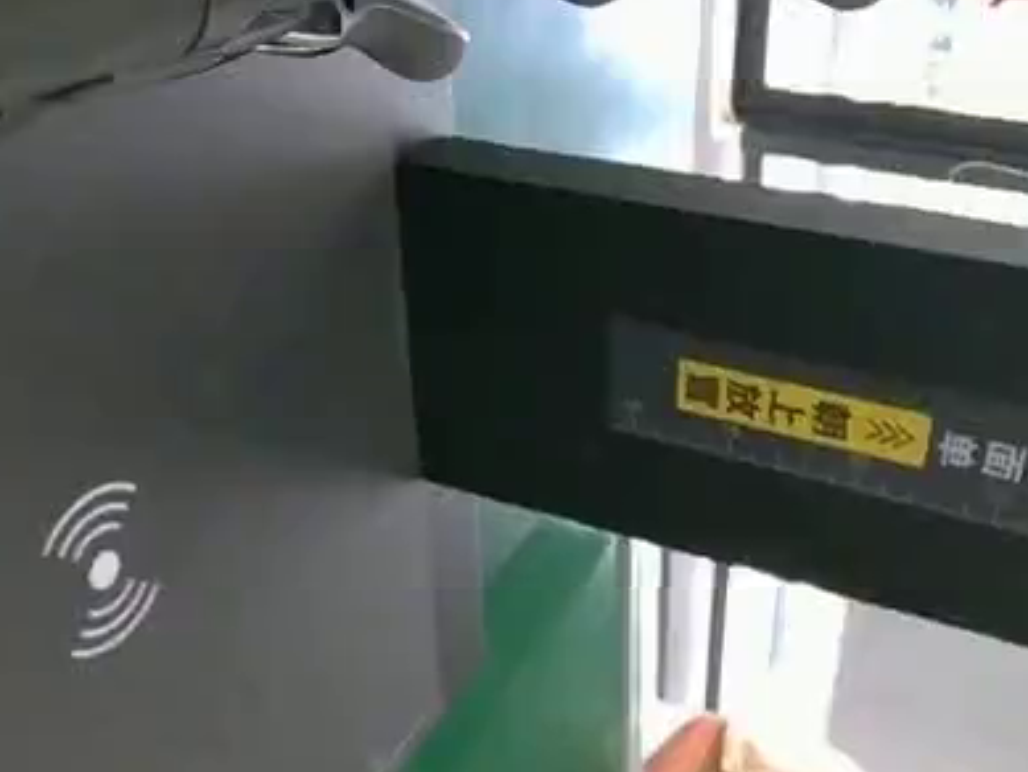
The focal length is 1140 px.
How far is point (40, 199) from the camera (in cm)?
27.9
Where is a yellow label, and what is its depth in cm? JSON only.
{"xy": [735, 397], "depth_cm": 40.3}
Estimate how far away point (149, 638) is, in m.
0.34
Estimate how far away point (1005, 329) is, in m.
0.35
